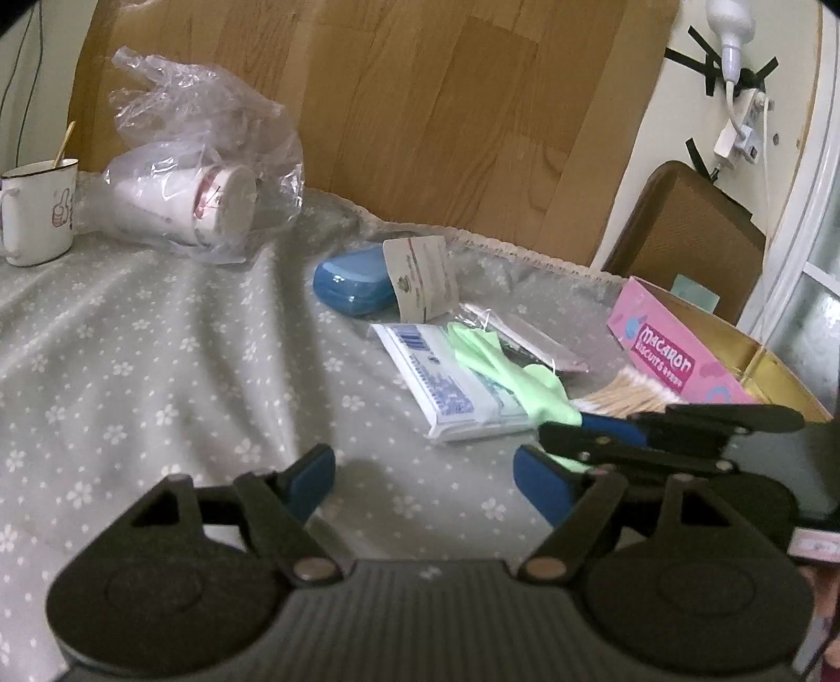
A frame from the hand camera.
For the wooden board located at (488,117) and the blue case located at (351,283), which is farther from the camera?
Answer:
the wooden board
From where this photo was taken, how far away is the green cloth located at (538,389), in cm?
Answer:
~20.9 cm
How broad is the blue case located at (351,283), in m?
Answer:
~0.053 m
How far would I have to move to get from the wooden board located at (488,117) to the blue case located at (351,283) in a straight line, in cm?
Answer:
~27.3 cm
